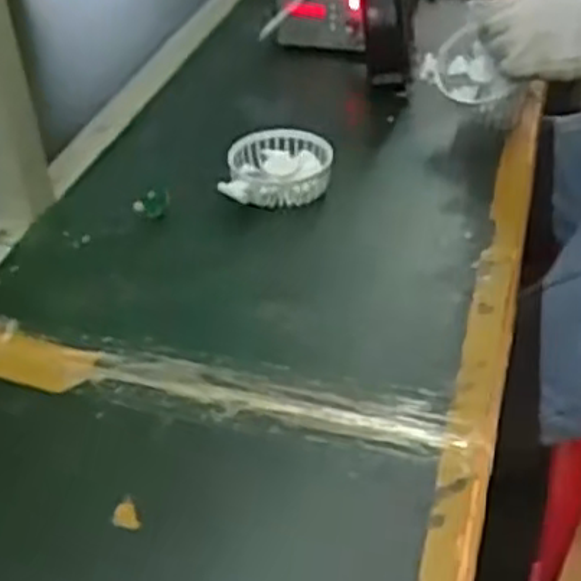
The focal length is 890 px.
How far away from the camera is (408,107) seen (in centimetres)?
93.5

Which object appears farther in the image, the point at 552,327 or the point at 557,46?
the point at 552,327

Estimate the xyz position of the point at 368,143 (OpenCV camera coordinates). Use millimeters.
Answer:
(78, -148, 897)

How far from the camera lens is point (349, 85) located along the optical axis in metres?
1.071

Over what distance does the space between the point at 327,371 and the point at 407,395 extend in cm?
5.8

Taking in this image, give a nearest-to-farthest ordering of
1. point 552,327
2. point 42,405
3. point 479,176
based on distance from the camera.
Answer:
point 42,405 → point 479,176 → point 552,327

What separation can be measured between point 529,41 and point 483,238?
7.09 inches

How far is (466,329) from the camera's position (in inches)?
24.91

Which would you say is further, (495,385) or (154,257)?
(154,257)

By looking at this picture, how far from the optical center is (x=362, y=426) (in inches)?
22.46

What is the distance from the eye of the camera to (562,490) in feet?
4.049

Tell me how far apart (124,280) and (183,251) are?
0.224ft

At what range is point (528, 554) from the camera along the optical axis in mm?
1261

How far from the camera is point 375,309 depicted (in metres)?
0.661

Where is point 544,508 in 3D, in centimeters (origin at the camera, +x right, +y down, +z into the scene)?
(35.7, 30.6, 125.1)

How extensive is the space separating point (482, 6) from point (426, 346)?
431 millimetres

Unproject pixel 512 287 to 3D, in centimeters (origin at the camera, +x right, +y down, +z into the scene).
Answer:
(17.1, -0.2, 68.3)

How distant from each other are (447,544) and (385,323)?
0.189 metres

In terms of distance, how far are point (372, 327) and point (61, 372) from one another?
0.220 m

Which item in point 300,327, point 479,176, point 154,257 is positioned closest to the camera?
point 300,327

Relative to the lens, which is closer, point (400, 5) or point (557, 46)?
point (557, 46)

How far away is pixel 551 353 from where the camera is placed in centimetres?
94.6

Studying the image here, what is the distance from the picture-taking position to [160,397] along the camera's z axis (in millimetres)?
591
